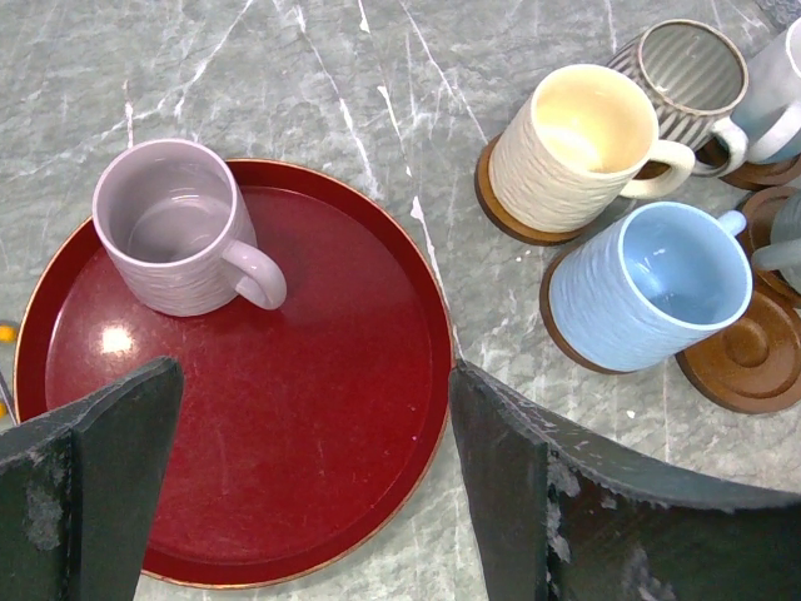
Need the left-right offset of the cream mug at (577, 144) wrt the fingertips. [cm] Right: 19.2 cm
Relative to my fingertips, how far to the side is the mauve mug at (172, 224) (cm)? Left: 12.3 cm
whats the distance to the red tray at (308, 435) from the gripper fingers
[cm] 24.5 cm
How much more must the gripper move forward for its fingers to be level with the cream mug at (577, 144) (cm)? 28.1 cm
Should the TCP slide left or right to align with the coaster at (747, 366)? Right
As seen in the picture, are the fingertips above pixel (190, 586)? Yes
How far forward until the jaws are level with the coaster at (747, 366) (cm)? 15.0 cm
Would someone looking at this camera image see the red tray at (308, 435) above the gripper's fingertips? No
